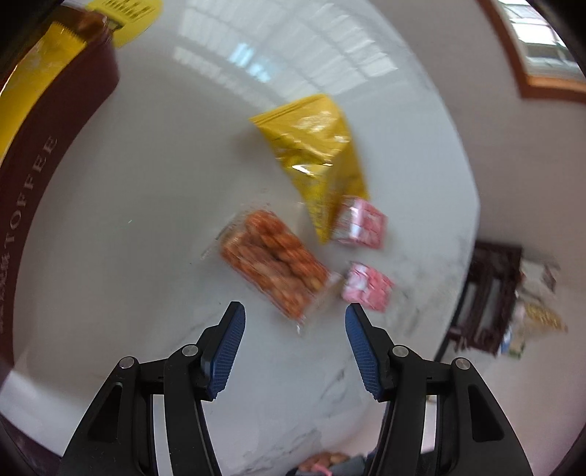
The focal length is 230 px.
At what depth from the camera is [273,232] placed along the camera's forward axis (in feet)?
0.468

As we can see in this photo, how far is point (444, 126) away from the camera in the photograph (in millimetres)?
310

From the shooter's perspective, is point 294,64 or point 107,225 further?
point 294,64

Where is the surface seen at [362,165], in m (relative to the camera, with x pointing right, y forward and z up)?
(0.067, 0.203, 0.081)

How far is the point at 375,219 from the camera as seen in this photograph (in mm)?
181

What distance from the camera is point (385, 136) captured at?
0.218 metres

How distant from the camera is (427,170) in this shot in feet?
0.907

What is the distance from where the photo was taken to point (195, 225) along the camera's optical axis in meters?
0.134

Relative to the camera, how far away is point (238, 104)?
0.135 metres

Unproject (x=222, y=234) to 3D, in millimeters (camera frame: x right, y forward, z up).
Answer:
(-47, 145, 9)

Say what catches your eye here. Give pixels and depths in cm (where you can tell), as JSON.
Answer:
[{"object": "dark maroon box", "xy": [59, 154]}, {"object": "white marble table", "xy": [147, 227], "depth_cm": 11.8}]

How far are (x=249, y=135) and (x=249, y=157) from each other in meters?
0.017

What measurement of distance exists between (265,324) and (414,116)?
1.084 feet

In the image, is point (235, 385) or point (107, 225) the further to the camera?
point (235, 385)

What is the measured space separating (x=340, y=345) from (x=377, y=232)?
0.126 m

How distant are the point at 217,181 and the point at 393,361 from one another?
13.9 cm

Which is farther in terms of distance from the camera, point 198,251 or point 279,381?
point 279,381

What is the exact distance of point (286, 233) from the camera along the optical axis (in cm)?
14.7
